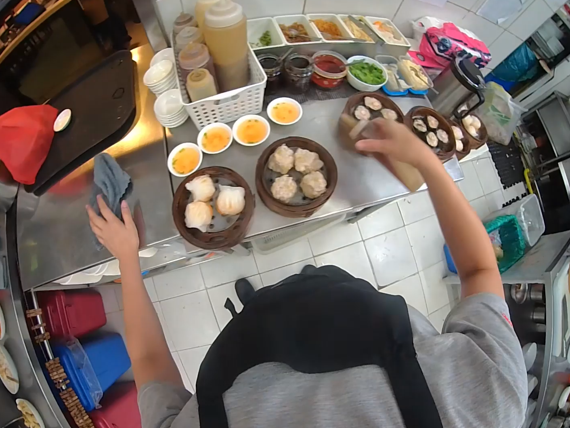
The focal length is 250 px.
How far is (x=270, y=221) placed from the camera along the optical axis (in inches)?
50.86

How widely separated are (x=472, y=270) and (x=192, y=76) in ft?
1.826

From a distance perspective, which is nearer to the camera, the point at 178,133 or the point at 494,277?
the point at 494,277

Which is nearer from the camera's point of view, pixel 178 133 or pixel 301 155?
pixel 301 155

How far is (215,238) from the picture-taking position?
43.3 cm

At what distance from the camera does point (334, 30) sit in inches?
20.52

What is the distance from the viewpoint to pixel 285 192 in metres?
0.413

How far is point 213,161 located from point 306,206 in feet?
0.734

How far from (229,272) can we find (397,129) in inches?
43.49

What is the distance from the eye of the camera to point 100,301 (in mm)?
1119

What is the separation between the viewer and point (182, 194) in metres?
0.420

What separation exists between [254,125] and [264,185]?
16.0cm

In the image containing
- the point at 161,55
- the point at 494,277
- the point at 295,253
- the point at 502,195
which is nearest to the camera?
the point at 494,277

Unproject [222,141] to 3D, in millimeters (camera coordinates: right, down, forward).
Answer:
(-129, -151, 486)

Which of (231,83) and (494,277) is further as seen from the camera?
(231,83)

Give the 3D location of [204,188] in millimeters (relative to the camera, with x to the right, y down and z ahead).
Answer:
(-137, -45, 411)

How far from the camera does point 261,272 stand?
1269mm

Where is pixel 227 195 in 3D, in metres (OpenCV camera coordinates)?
(-0.096, -0.032, 0.411)

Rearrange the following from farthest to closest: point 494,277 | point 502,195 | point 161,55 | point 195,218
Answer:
point 502,195 > point 161,55 > point 195,218 > point 494,277

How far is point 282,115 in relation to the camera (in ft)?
1.687

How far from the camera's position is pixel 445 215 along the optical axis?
317 millimetres

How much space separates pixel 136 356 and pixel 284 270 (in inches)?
40.06

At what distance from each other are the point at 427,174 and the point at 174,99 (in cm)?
51.2
